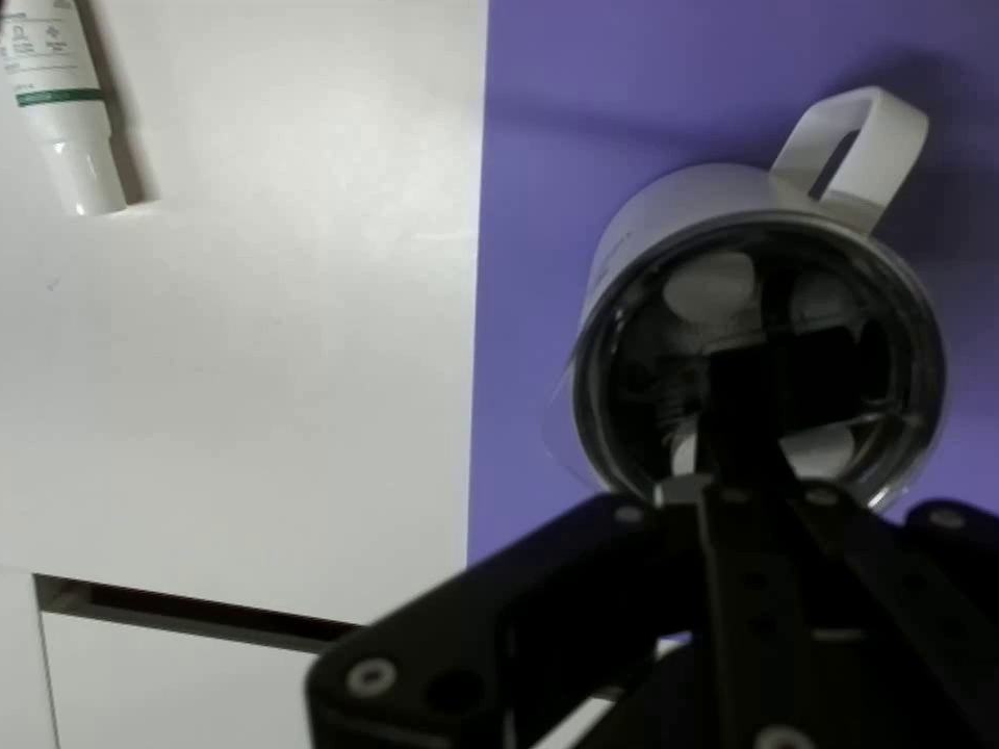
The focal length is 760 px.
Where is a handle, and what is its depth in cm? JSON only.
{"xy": [865, 112], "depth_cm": 18.2}
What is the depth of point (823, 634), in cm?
9.8
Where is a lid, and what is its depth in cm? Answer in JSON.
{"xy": [78, 159], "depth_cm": 24.2}
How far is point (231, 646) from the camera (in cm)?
33.7
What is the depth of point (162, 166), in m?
0.258
